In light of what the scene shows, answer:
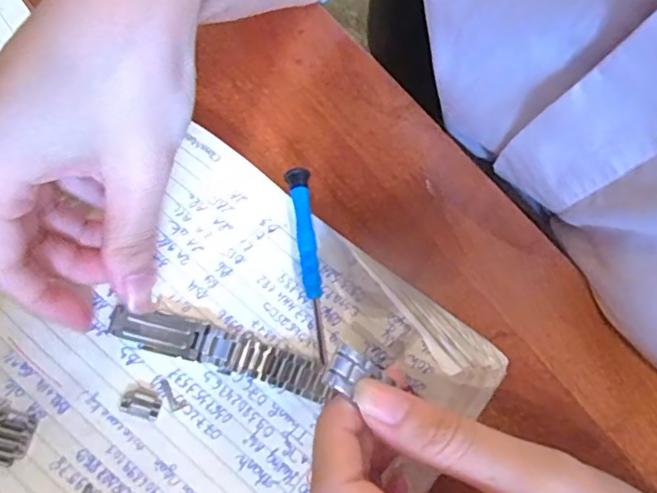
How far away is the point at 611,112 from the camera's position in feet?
0.601

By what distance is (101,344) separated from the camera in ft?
0.671

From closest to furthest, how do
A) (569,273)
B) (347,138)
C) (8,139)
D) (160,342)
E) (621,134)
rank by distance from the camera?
(8,139) → (621,134) → (160,342) → (569,273) → (347,138)

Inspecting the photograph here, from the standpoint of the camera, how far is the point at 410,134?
0.259 meters

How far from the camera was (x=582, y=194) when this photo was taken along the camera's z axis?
0.200 metres

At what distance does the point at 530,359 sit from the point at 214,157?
0.511 feet

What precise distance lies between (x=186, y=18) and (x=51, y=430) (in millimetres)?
148

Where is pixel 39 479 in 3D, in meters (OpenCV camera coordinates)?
(-0.100, 0.081, 0.186)

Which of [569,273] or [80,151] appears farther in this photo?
[569,273]

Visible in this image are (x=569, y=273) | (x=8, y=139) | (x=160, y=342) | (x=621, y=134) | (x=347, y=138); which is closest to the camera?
(x=8, y=139)

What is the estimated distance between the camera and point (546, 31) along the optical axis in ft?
0.644

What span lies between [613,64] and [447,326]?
0.339 ft

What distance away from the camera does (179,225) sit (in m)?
0.226

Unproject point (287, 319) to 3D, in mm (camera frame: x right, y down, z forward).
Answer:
(-17, 29, 219)

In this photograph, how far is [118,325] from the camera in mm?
204

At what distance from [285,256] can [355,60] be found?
112 mm

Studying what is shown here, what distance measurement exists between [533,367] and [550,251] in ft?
0.168

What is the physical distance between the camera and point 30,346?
0.660ft

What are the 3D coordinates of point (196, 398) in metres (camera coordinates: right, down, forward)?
(-0.050, 0.057, 0.204)

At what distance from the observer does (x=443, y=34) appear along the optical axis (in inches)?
9.32

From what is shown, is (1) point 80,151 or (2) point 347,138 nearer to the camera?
(1) point 80,151

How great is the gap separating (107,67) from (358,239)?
12.2 cm

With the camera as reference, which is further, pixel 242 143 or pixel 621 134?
pixel 242 143
